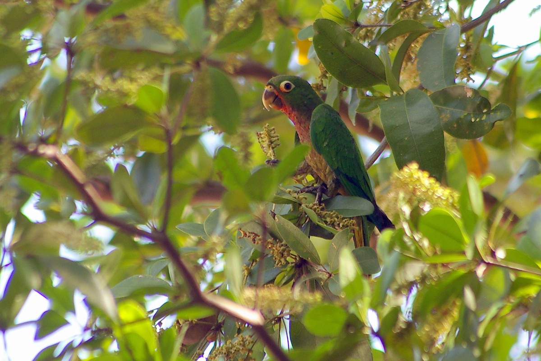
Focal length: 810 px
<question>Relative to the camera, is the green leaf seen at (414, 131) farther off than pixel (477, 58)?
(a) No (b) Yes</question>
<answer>a</answer>
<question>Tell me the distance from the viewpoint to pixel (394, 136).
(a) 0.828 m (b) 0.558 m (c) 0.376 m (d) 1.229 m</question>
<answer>a</answer>
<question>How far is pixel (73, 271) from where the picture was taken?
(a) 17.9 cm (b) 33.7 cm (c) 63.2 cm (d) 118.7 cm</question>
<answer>c</answer>
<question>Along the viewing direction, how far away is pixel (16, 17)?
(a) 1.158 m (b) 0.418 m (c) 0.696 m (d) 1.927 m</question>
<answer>c</answer>
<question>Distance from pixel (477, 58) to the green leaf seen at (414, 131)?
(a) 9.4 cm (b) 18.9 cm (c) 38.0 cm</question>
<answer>b</answer>
